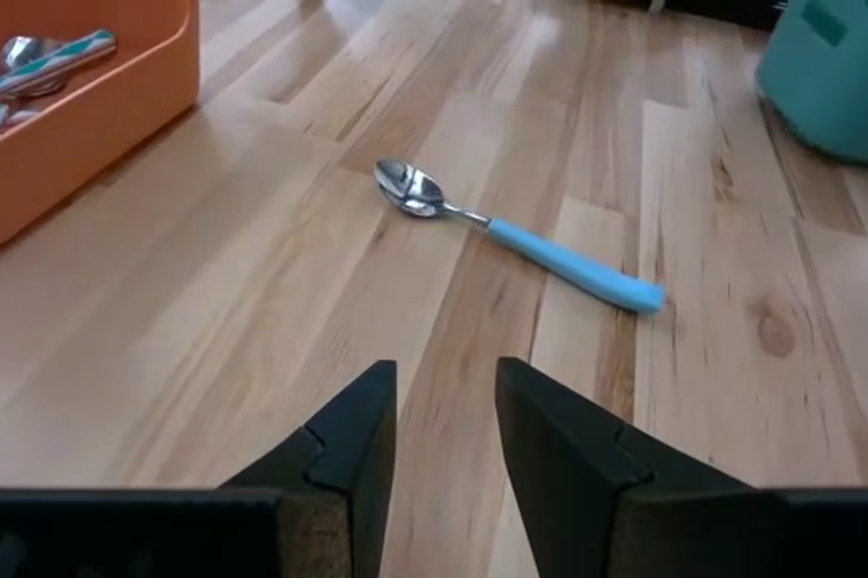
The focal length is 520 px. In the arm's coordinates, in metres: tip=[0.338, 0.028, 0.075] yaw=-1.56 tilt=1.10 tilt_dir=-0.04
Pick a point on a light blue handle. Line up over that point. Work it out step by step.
Light blue handle: at (621, 289)
Spot straight below the gripper: (409, 525)
Error right in the picture: about 0.096 m
Error up in the picture: about 0.104 m
Picture right, in the arm's axes = (cos(yaw), sin(yaw)) = (cos(-1.56), sin(-1.56)) = (0.011, -1.000)
Picture up, in the arm's axes = (-sin(yaw), cos(yaw)) = (1.000, 0.011)
Move = error right * picture right + error up * picture up = 0.096 * (0.011, -1.000) + 0.104 * (1.000, 0.011) = (0.105, -0.095) m
Goal = tip + move = (0.338, 0.028) + (0.105, -0.095) = (0.443, -0.067) m
Distance to move = sqrt(0.105^2 + (-0.095)^2) = 0.142 m
Already lined up (within 0.02 m)? 0.142 >= 0.02, so no
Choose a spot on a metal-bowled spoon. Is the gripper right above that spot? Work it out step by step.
Metal-bowled spoon: at (410, 190)
Spot straight below the gripper: (409, 525)
Error right in the picture: about -0.001 m
Error up in the picture: about 0.163 m
Picture right, in the arm's axes = (cos(yaw), sin(yaw)) = (cos(-1.56), sin(-1.56)) = (0.011, -1.000)
Picture up, in the arm's axes = (-sin(yaw), cos(yaw)) = (1.000, 0.011)
Move = error right * picture right + error up * picture up = -0.001 * (0.011, -1.000) + 0.163 * (1.000, 0.011) = (0.163, 0.003) m
Goal = tip + move = (0.338, 0.028) + (0.163, 0.003) = (0.501, 0.031) m
Distance to move = sqrt(0.163^2 + 0.003^2) = 0.163 m
Lined up (within 0.02 m)? 0.163 >= 0.02, so no
